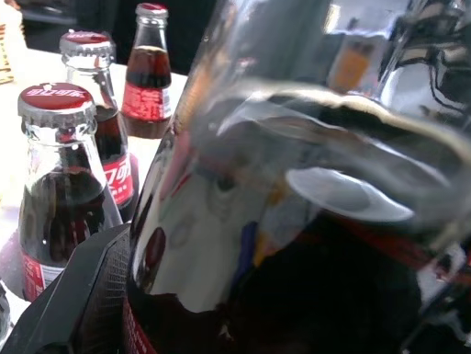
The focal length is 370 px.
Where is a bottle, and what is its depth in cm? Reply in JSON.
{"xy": [67, 204], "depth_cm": 16.6}
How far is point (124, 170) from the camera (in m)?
0.256
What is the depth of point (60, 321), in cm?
6.1
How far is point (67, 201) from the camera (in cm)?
16.5
